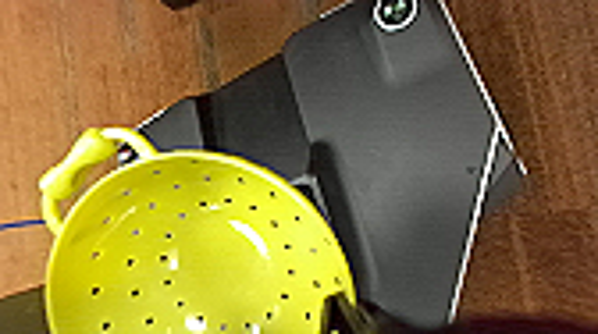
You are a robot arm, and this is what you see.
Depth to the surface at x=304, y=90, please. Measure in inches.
Its depth is about 18.9 inches.
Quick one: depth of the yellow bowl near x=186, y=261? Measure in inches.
About 6.2 inches from the camera.
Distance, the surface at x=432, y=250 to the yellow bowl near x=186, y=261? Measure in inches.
I get 12.3 inches.
